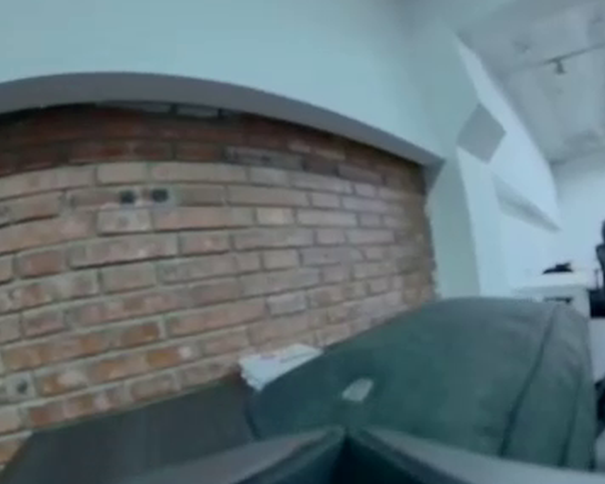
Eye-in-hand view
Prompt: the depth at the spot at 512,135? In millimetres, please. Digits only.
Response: 2044

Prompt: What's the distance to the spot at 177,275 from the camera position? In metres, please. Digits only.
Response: 0.547

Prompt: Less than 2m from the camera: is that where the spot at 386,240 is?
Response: Yes

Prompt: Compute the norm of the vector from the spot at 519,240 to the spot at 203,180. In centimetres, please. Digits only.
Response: 263.3

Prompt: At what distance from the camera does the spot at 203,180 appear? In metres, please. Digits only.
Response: 0.628

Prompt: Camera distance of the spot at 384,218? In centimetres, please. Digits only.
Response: 93.6

